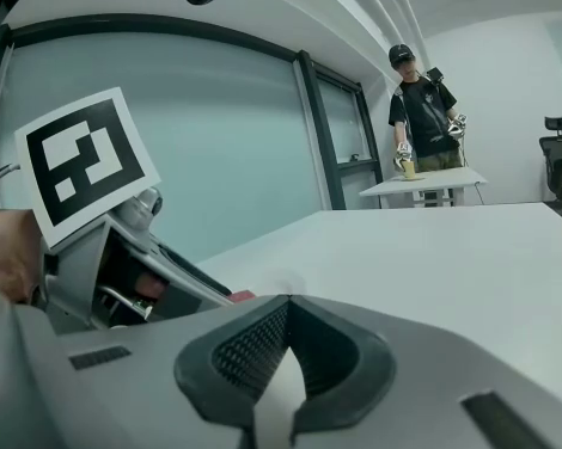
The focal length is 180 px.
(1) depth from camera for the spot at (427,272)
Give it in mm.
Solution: 178
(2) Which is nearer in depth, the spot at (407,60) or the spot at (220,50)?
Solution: spot at (220,50)
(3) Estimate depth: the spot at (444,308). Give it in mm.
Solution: 124
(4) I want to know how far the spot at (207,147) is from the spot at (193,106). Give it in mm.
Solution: 193
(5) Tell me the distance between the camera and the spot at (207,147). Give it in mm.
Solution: 708
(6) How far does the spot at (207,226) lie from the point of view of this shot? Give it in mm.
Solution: 735
